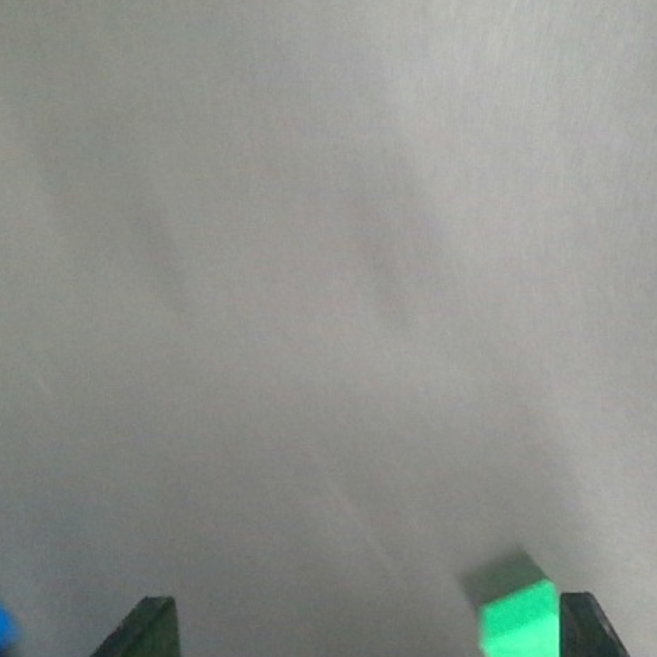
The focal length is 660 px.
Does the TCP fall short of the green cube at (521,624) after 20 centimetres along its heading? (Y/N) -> N
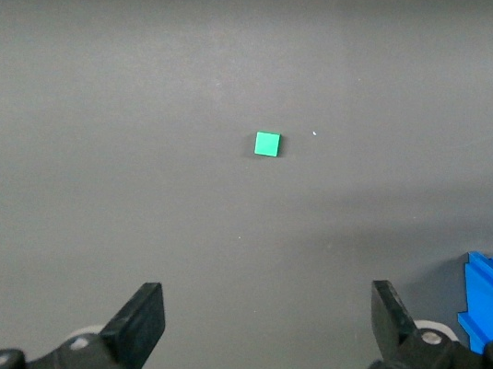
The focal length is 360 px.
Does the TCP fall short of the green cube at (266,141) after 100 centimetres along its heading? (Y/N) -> N
